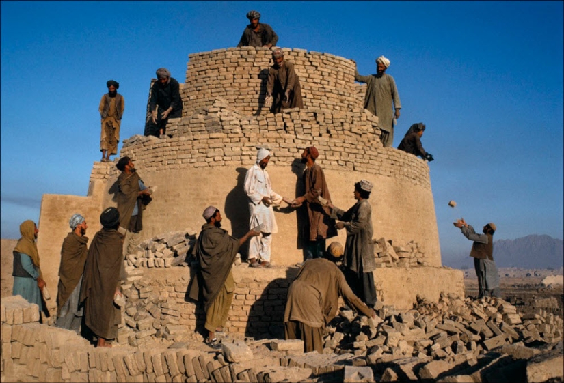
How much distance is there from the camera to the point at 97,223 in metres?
10.1

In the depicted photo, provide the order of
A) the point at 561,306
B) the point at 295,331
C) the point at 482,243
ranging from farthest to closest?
the point at 561,306 > the point at 482,243 > the point at 295,331

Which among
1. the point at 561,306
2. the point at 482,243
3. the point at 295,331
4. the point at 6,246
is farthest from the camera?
the point at 561,306

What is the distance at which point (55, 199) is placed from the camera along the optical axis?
31.8 feet

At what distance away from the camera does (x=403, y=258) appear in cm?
920

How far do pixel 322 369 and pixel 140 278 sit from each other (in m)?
4.38

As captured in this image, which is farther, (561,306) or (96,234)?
(561,306)

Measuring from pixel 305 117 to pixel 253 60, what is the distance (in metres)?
2.05

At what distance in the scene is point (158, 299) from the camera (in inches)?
304

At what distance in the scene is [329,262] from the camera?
20.7 feet

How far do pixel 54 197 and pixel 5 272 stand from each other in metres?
1.55

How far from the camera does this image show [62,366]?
510 centimetres

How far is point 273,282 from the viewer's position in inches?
302

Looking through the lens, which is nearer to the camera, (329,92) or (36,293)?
(36,293)

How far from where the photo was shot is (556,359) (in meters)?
3.46

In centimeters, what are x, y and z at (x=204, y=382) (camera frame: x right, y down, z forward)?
(-66, 164, 449)

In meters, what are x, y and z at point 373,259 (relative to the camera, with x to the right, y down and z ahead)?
(1.32, 0.97, 7.55)

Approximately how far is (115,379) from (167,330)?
2.34 metres

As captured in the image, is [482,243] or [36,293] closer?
[36,293]

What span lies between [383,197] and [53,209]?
608cm

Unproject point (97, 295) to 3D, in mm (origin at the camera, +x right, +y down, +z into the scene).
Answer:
(-2130, 1199, 6051)

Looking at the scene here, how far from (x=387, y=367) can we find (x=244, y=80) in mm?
7546

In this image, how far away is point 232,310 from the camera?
300 inches
